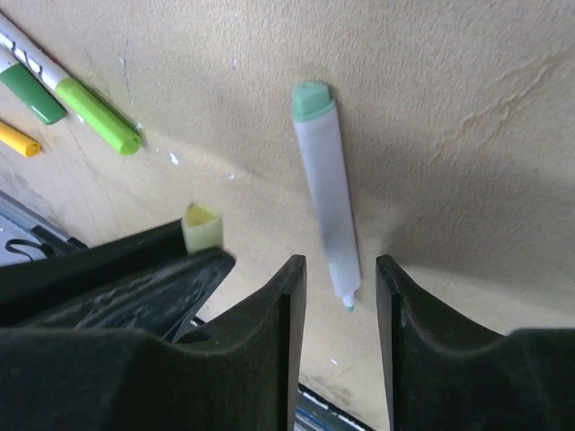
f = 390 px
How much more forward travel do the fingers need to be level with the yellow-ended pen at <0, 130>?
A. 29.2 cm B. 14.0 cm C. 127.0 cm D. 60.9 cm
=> B
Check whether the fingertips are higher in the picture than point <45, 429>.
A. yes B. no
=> A
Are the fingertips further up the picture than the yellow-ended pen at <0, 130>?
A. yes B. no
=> B
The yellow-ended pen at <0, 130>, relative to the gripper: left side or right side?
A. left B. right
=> A
